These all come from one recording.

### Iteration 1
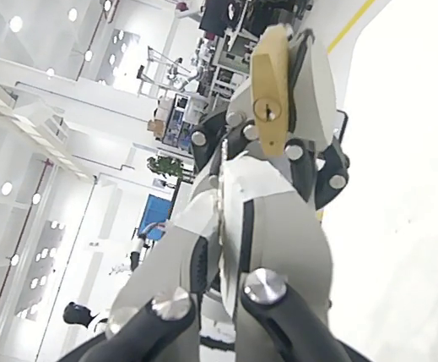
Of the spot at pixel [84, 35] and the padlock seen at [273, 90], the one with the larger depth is the spot at pixel [84, 35].
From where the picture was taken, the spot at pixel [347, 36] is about nine feet away.
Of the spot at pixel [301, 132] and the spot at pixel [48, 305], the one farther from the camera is the spot at pixel [48, 305].

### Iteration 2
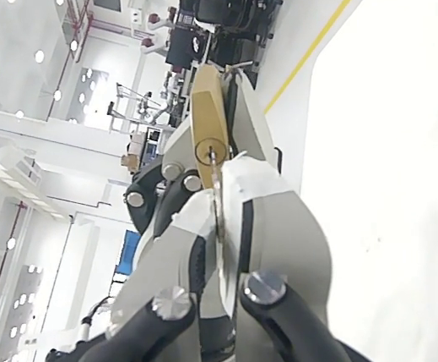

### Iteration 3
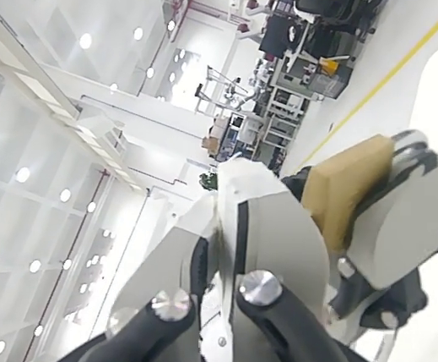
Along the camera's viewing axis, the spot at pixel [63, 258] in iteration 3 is twenty feet out.
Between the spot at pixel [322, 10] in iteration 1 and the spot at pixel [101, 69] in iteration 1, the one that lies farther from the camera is the spot at pixel [101, 69] in iteration 1.
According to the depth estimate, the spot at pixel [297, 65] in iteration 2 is ten feet from the camera.
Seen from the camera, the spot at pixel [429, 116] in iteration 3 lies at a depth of two feet.
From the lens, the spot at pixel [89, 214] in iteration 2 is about twenty-one feet away.
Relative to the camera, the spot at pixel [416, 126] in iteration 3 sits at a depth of two feet.
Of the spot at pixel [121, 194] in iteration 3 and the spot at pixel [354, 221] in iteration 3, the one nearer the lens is the spot at pixel [354, 221] in iteration 3.
